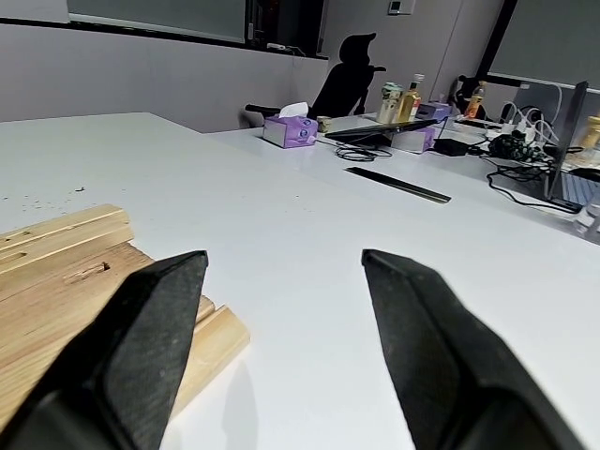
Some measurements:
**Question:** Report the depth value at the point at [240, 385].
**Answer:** About 20.5 cm from the camera.

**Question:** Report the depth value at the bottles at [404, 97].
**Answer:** About 106.6 cm from the camera.

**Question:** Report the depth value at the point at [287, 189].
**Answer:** About 49.8 cm from the camera.

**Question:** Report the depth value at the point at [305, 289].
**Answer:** About 29.6 cm from the camera.

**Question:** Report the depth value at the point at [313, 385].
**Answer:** About 21.1 cm from the camera.

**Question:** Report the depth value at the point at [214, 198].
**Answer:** About 43.7 cm from the camera.

